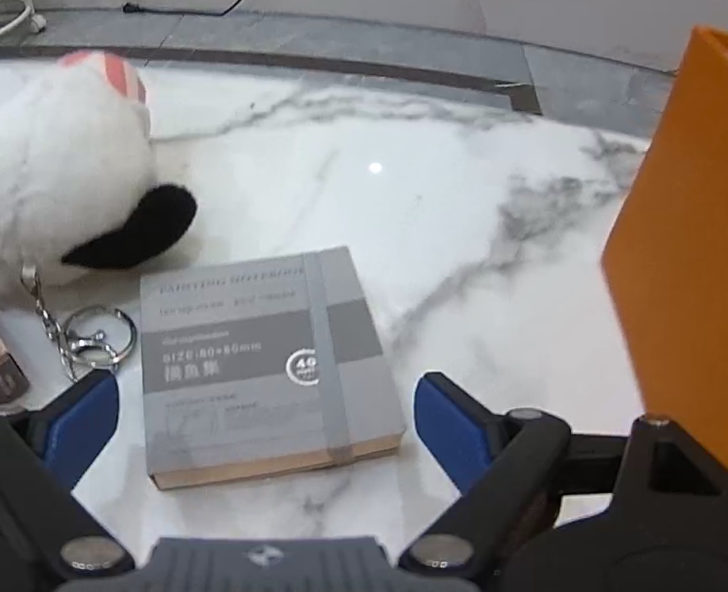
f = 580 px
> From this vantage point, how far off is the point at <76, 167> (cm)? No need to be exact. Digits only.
19
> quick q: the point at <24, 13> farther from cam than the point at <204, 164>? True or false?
True.
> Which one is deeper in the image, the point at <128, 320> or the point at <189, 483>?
point at <128, 320>
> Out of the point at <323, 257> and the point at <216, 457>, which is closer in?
point at <216, 457>
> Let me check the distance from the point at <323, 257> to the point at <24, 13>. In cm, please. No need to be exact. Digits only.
130
